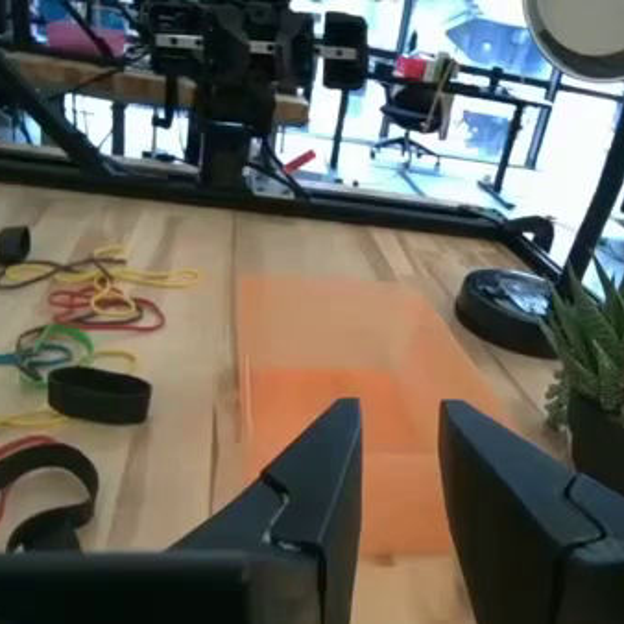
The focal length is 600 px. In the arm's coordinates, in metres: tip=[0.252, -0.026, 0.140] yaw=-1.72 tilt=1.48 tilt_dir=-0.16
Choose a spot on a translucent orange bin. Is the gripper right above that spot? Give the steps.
Translucent orange bin: pixel (342, 338)
Where the gripper would land: below the image
Gap right in the image ~ -0.004 m
Gap up in the image ~ 0.288 m
Image right, in the arm's axes = (cos(yaw), sin(yaw)) = (cos(-1.72), sin(-1.72)) = (-0.149, -0.989)
Image up, in the arm's axes = (-sin(yaw), cos(yaw)) = (0.989, -0.149)
Move = gap right * image right + gap up * image up = -0.004 * (-0.149, -0.989) + 0.288 * (0.989, -0.149) = (0.285, -0.039) m
New position = tip + move = (0.252, -0.026) + (0.285, -0.039) = (0.537, -0.065) m
Length of the move = sqrt(0.285**2 + (-0.039)**2) = 0.288 m
Lined up (within 0.02 m)? 0.288 >= 0.02, so no
